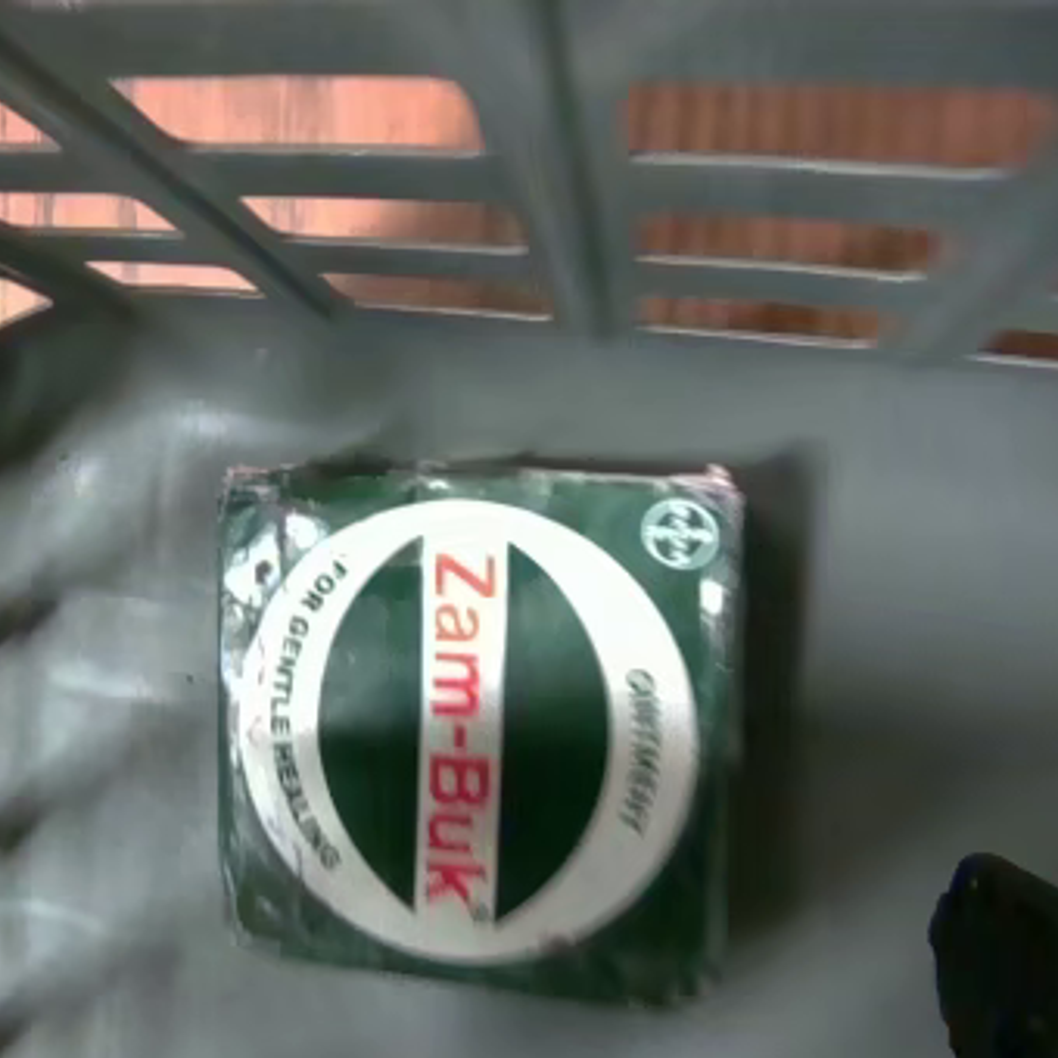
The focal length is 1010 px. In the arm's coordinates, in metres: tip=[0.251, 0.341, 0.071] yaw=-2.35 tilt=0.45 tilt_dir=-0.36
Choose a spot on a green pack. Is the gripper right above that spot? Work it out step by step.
Green pack: at (480, 617)
Going straight down, the gripper lands at: (480, 818)
Error right in the picture ~ -0.001 m
Error up in the picture ~ 0.026 m
Picture right, in the arm's axes = (cos(yaw), sin(yaw)) = (cos(-2.35), sin(-2.35)) = (-0.703, -0.711)
Picture up, in the arm's axes = (-sin(yaw), cos(yaw)) = (0.711, -0.703)
Move = error right * picture right + error up * picture up = -0.001 * (-0.703, -0.711) + 0.026 * (0.711, -0.703) = (0.019, -0.018) m
Target = tip + move = (0.251, 0.341) + (0.019, -0.018) = (0.270, 0.323) m
Length of the move = sqrt(0.019**2 + (-0.018)**2) = 0.026 m
Lined up (within 0.02 m)? 0.026 >= 0.02, so no
